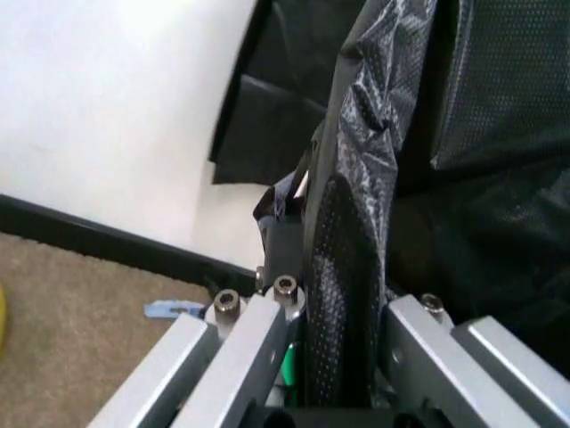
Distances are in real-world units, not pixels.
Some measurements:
straight-line distance the point at (423, 361) to the point at (219, 334): 56 millimeters
estimated 3D distance, the point at (193, 290) to the point at (167, 251): 74 millimeters
Distance (the point at (145, 146), the point at (221, 83)): 122 millimeters
estimated depth of the point at (423, 361): 71 millimeters
the point at (145, 146) distance to camera: 385 millimeters
viewer distance to the point at (451, 400): 63 millimeters
